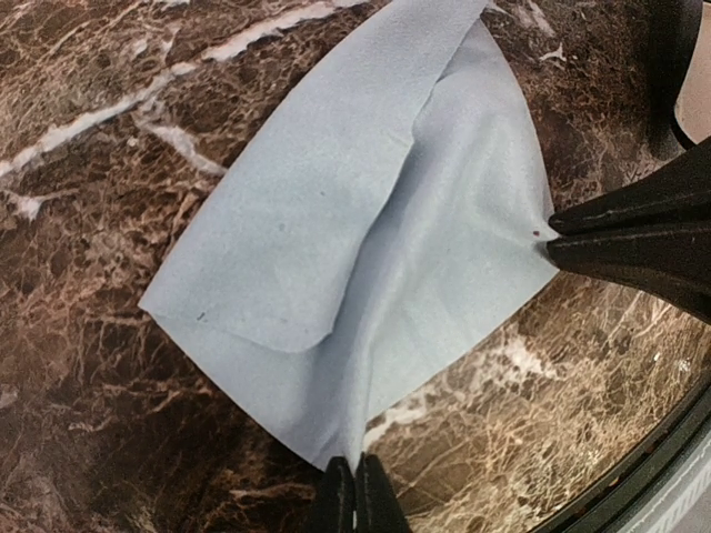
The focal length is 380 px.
Does the gap between the lens and the point at (x=584, y=142) exceed 0.08 m? True or false? True
The point at (x=349, y=209) is how far from the point at (x=246, y=222) in m? Number only. 0.025
Can you measure the point at (x=18, y=312) to the point at (x=171, y=290) in m? Number only. 0.048
Estimate depth: the point at (x=240, y=24). [m] Number only. 0.087
Tell me the distance from the viewpoint to the point at (x=18, y=312). [m] Number only. 0.076
Checking: how far is the point at (x=247, y=160) from my camera right now in m? Number only. 0.088
I'd like to know the distance between the point at (x=247, y=160) and the point at (x=584, y=142). [m] Number only. 0.117
The point at (x=349, y=209) — depth in m? Number only. 0.092
